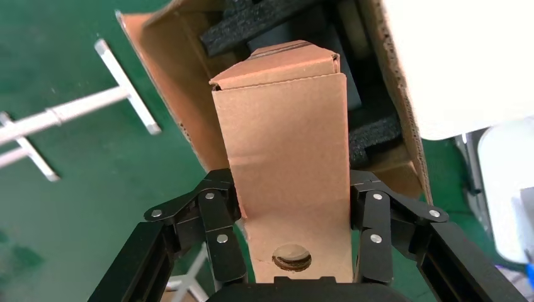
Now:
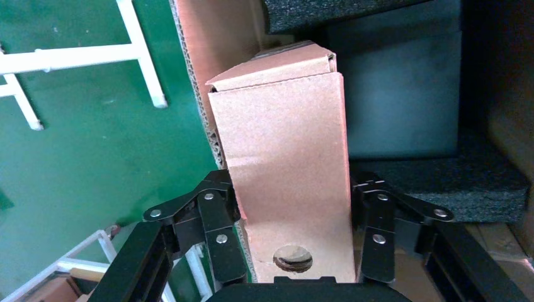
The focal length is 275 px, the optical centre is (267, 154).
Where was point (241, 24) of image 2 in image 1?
[185, 58]
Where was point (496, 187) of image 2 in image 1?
[375, 119]
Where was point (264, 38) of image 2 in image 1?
[205, 61]
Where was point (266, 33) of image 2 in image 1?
[207, 57]
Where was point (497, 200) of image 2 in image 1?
[377, 128]
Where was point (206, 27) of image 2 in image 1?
[161, 67]
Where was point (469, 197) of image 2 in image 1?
[361, 131]
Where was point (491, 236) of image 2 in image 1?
[386, 154]
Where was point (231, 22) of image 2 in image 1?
[177, 59]
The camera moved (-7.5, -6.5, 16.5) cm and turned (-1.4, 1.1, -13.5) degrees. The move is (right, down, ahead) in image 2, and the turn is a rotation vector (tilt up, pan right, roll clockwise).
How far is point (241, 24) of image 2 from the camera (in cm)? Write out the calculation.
Match in image 1: (185, 58)
Lens distortion: small
With the camera's turn undone = (185, 58) rotated by (1.4, -1.1, 13.5) degrees = (204, 33)
Parallax in x = 204 - 241 = -37 px
Pixels from centre = 204 - 267 = -63 px
Depth = (focal length * move right - pixels from centre * move ahead) / parallax = (275 * (-7.5) - (-63) * 16.5) / (-37) = (-2062.5 - (-1039.5)) / (-37) = -1023 / (-37) = 27.6 cm
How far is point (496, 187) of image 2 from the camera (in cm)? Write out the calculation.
Match in image 1: (375, 119)
Lens distortion: small
With the camera's turn undone = (375, 119) rotated by (1.4, -1.1, 13.5) degrees = (375, 138)
Parallax in x = 375 - 496 = -121 px
Pixels from centre = 375 - 267 = 108 px
Depth = (focal length * move right - pixels from centre * move ahead) / parallax = (275 * (-7.5) - 108 * 16.5) / (-121) = (-2062.5 - 1782) / (-121) = -3844.5 / (-121) = 31.8 cm
